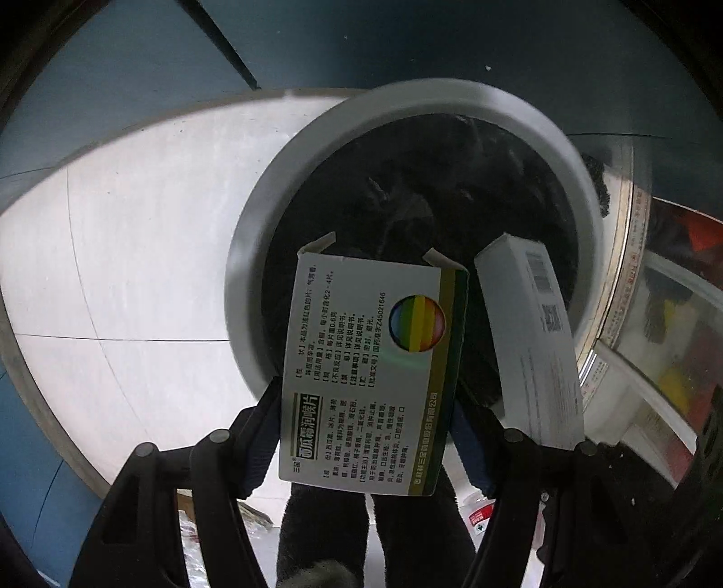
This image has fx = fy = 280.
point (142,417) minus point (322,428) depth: 15.4 inches
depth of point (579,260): 6.3 inches
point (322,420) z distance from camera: 3.6 inches
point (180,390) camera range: 17.8 inches
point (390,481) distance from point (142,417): 28.1 inches
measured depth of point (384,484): 3.5 inches
